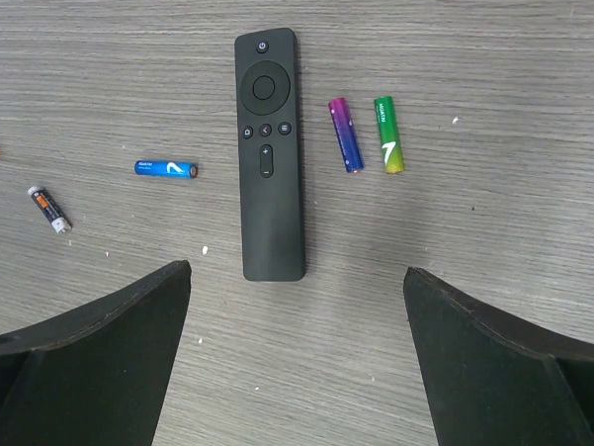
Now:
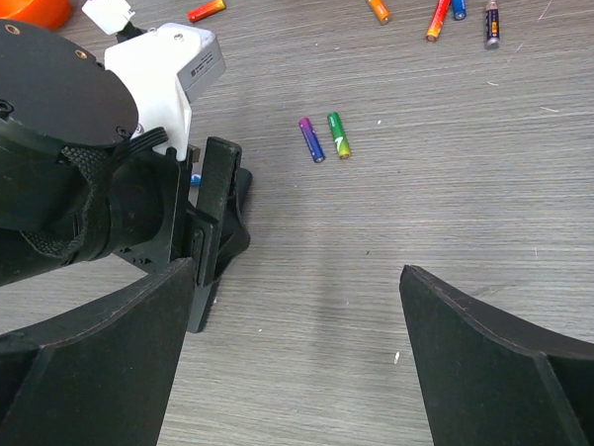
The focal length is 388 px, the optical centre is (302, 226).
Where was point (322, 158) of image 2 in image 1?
[360, 169]
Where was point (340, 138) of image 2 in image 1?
[391, 145]
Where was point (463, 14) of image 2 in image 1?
out of view
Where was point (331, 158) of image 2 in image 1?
[373, 169]
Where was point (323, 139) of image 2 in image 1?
[365, 136]
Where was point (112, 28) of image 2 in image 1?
moved
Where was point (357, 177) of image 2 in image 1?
[408, 205]
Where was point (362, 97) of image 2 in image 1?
[433, 71]
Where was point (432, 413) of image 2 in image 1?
on the gripper
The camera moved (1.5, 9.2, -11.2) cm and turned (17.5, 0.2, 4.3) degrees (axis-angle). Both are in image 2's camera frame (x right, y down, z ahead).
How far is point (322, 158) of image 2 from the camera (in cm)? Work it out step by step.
Same point in image 1: (360, 169)
Lens distortion: small
With the camera's turn undone = (360, 169) rotated by (-17.5, -0.2, -4.3) degrees = (359, 284)
Disparity in y = 284 - 158 = 126 px
Pixels from centre = 284 - 226 = 58 px
Depth = (focal length * move down - pixels from centre * move ahead) / disparity = (388 * 9.2 - 58 * (-11.2)) / 126 = (3569.6 - (-649.6)) / 126 = 4219.2 / 126 = 33.5 cm
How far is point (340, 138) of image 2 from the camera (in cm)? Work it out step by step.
Same point in image 1: (391, 145)
Lens distortion: small
With the camera's turn undone = (391, 145) rotated by (-17.5, -0.2, -4.3) degrees = (386, 258)
Disparity in y = 258 - 138 = 120 px
Pixels from centre = 258 - 226 = 32 px
Depth = (focal length * move down - pixels from centre * move ahead) / disparity = (388 * 9.2 - 32 * (-11.2)) / 120 = (3569.6 - (-358.4)) / 120 = 3928 / 120 = 32.7 cm
